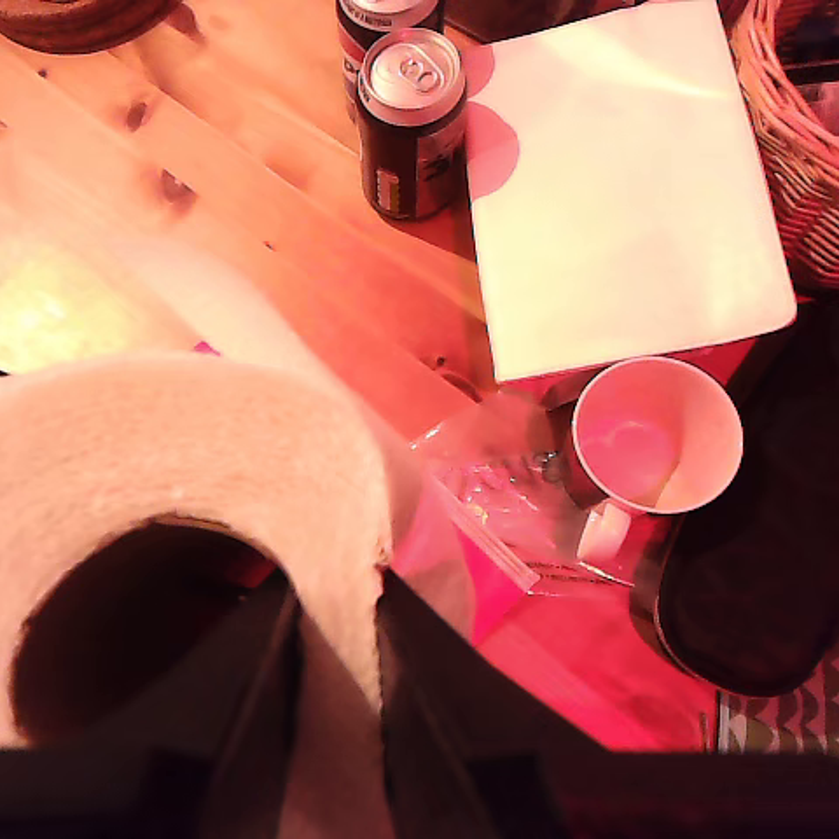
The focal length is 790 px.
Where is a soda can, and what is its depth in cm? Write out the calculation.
Location: (409, 77)
Edge pixels: (359, 124), (464, 124)
Apparent size = 464 − 359 = 105 px
True size ≈ 6.0 cm
Distance = focal length × true size ÷ apparent size = 790 × 6.0 ÷ 105 = 45.1 cm
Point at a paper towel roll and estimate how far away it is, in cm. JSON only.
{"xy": [69, 455], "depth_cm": 11.2}
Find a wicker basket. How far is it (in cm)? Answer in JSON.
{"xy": [818, 184], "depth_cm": 41.0}
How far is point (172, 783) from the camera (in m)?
0.062
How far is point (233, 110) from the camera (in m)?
0.584
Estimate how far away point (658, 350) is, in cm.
41.5
